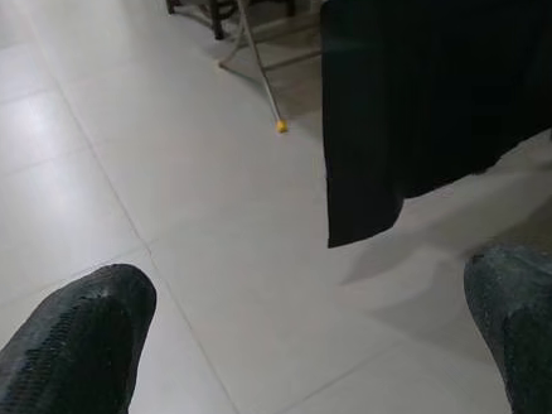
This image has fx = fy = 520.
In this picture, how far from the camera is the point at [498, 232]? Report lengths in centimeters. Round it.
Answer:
roughly 112cm
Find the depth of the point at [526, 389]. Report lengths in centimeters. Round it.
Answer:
roughly 8cm
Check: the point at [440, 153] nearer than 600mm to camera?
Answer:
no
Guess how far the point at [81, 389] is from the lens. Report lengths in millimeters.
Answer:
roughly 69mm
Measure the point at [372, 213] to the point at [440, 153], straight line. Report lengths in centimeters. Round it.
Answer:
roughly 15cm
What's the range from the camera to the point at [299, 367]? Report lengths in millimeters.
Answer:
roughly 920mm
